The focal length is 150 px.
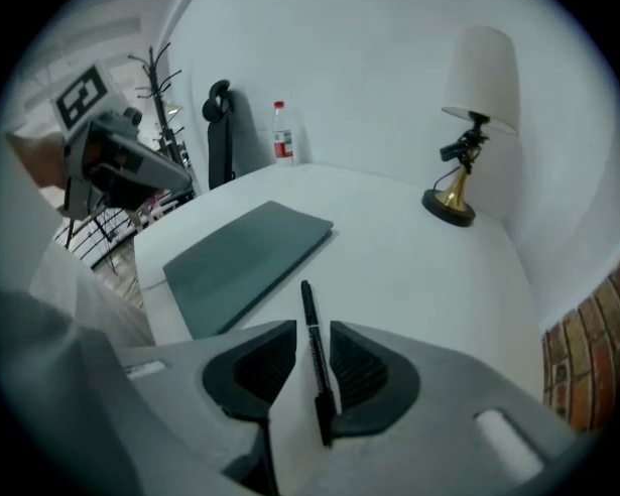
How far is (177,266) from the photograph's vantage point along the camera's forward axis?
182 mm

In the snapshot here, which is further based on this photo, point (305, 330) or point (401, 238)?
point (401, 238)

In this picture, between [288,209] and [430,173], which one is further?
[430,173]

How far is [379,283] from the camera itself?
0.552 feet

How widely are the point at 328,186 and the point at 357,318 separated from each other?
13.06 inches

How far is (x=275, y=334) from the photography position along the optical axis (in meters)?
0.088

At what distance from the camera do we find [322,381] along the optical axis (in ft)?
0.325

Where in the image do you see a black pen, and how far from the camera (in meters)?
(311, 333), 0.128 meters

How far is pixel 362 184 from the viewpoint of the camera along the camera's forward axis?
380 mm

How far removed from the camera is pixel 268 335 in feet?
0.274

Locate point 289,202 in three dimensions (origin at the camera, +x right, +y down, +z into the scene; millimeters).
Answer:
(-44, -100, 320)

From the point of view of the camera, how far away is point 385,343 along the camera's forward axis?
0.222ft

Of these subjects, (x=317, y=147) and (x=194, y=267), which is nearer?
(x=194, y=267)

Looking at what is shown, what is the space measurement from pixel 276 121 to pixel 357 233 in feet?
1.587

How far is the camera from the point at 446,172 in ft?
0.996

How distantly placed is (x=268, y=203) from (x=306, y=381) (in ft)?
0.934

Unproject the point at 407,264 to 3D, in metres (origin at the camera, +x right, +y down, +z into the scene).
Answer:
(0.133, 0.023, 0.185)

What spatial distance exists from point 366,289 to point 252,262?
14.0 centimetres
